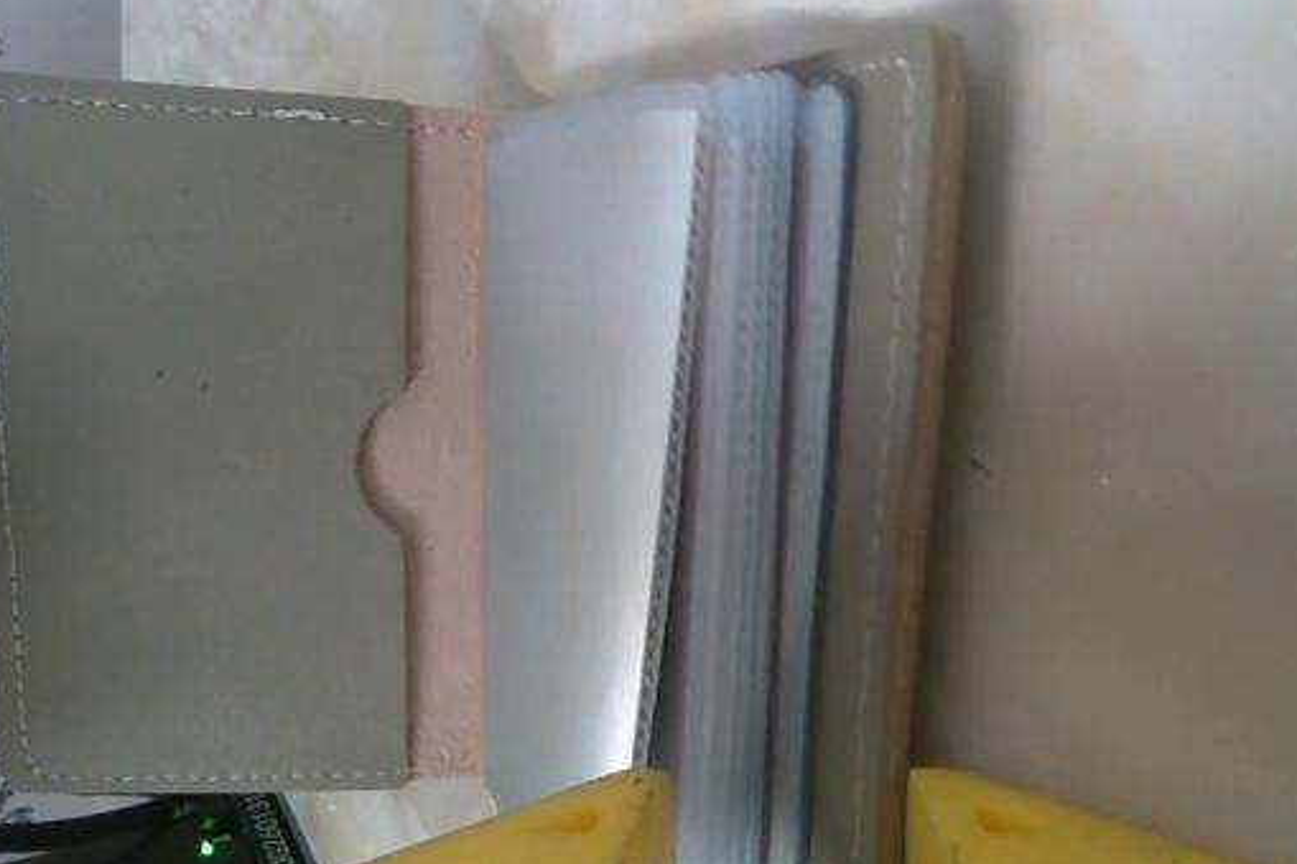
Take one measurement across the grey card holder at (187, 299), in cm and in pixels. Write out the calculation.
True span ~ 9.2 cm
Opposite edges: (188, 90), (188, 788)
Span in pixels = 788 - 90 = 698 px
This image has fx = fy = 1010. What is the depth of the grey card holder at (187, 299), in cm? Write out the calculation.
Depth = focal length * true span / span in pixels = 1010 * 9.2 / 698 = 13.3 cm
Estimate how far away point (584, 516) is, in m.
0.110
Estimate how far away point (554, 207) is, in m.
0.112
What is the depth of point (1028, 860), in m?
0.072
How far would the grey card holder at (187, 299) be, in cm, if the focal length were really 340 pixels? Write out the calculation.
Depth = focal length * true span / span in pixels = 340 * 9.2 / 698 = 4.5 cm
